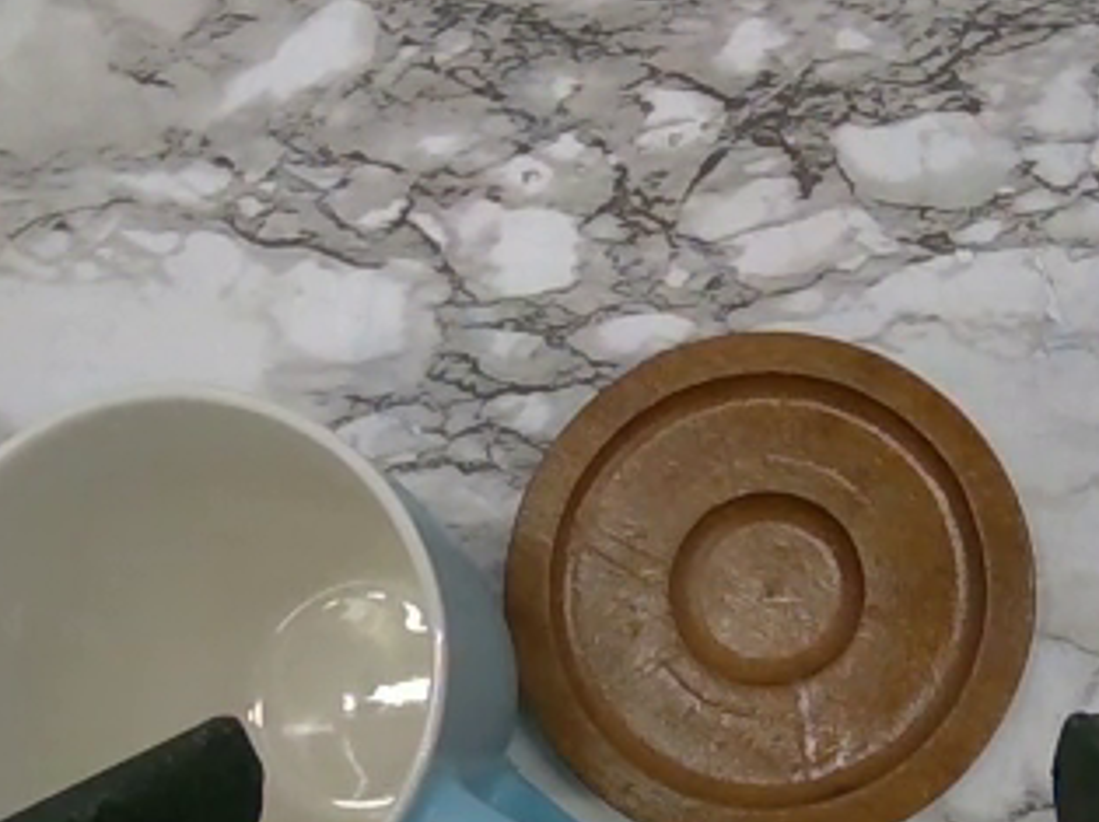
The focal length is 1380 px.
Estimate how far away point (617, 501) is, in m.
0.289
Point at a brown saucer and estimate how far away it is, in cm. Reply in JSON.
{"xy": [768, 557], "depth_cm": 28.9}
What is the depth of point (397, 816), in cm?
19.1
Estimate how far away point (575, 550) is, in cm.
28.7
